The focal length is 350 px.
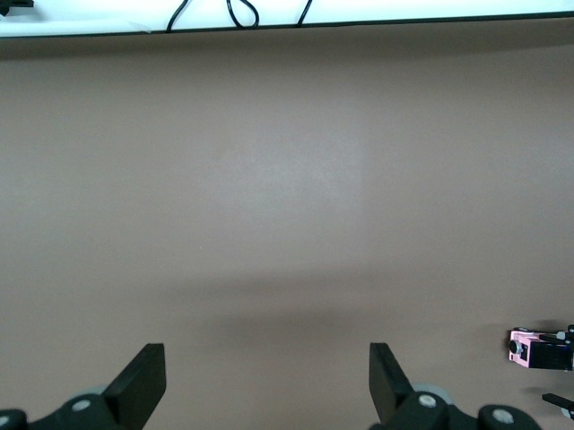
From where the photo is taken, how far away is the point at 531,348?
53.5cm

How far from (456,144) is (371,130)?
0.146 metres

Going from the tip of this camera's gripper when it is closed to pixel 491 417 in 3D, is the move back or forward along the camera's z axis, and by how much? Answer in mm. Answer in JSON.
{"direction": "back", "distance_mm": 70}

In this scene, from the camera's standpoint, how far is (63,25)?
578mm

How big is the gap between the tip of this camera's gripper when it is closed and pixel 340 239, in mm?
431

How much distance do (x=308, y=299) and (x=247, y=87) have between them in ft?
1.221

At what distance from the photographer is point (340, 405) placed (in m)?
0.582

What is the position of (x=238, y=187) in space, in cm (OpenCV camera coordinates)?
(-8.6, -5.2, 58.3)

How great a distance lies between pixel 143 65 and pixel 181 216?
0.263 m

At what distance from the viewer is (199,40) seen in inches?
22.96

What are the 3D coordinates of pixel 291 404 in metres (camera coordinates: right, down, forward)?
(0.002, 0.312, 0.581)

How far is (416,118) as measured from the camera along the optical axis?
1.922 ft

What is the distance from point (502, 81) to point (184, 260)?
620 millimetres

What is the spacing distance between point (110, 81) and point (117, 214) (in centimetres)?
22.4

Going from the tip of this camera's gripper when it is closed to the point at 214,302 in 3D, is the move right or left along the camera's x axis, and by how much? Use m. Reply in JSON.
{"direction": "left", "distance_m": 0.115}

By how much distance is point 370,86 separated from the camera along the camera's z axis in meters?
0.585

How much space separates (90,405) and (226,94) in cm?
55.0

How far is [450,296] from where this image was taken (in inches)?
23.04

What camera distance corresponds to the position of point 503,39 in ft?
1.926

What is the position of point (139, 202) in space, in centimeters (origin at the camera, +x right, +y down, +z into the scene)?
(-25.2, -2.8, 58.2)

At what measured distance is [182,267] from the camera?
58.1 cm

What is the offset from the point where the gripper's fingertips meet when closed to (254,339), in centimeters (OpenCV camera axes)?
(-4.9, 14.1, 41.7)
